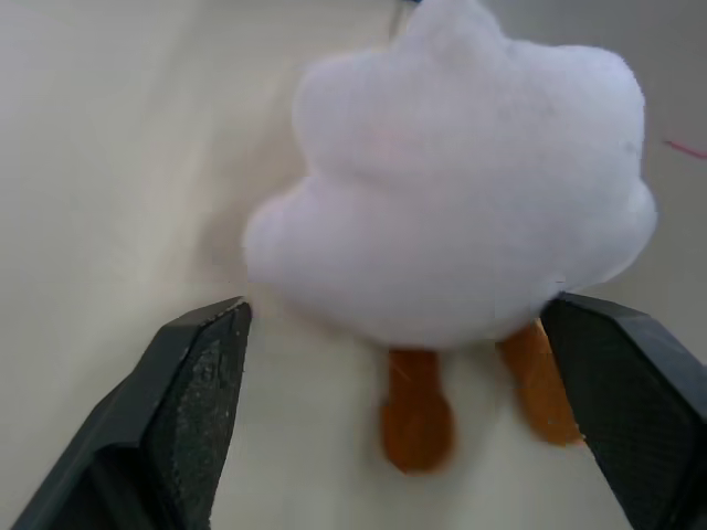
Estimate how far from the lens pixel <391, 87> is. Use a full sentence.
The z-distance from the camera to pixel <391, 87> is 8.3cm.
Estimate how far from the lens pixel <610, 382> is. Use a full sentence.
The z-distance from the camera to pixel <610, 382> is 7.4cm.
Estimate how far from the lens the white plush toy near <458, 188> is. Use a full sentence.
The z-distance from the camera to the white plush toy near <458, 188> is 8.0cm.
Estimate how far from the lens pixel <210, 201> is. Use a full sentence.
The z-distance from the camera to pixel <210, 201> is 13.0cm.
Estimate how far from the lens pixel <425, 331> is. Use a full sentence.
The z-distance from the camera to pixel <425, 331> is 10.1cm.
Estimate how far from the lens pixel <399, 163> is. Use a full sentence.
The z-distance from the camera to pixel <399, 163> is 8.2cm.
From where this photo was taken, how far away is pixel <186, 358>? Use a full sentence.
Pixel <186, 358> sits 6.8cm from the camera.
